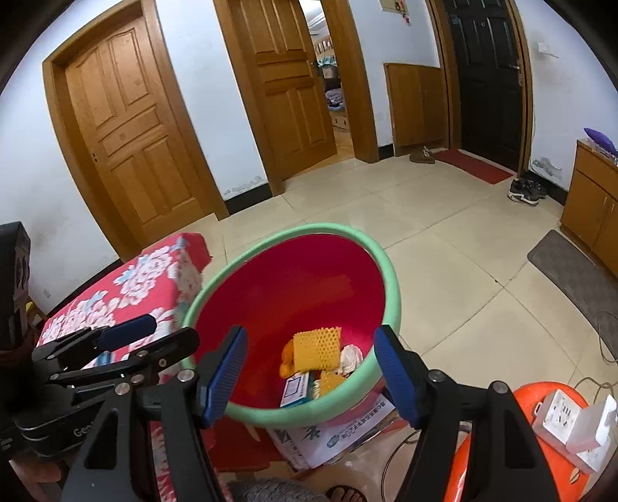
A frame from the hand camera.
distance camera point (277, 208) Roughly 156.9 centimeters.
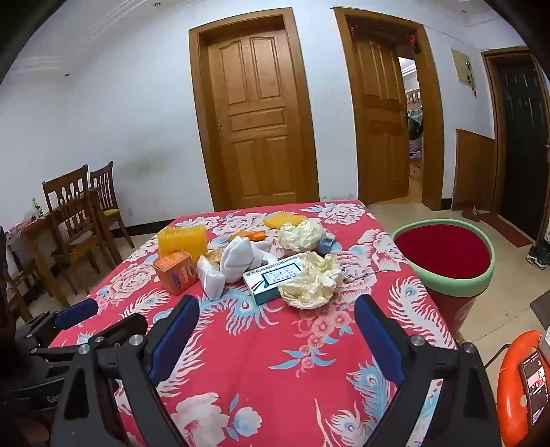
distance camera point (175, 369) Roughly 16.2 centimeters.
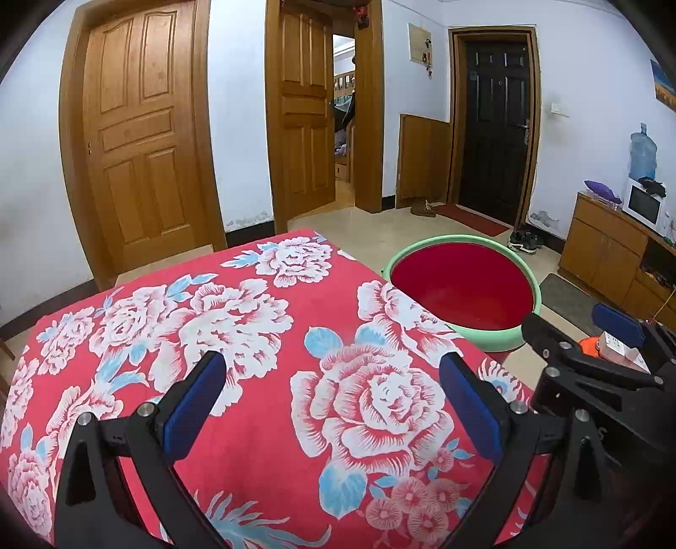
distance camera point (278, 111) Roughly 136.5 centimeters.
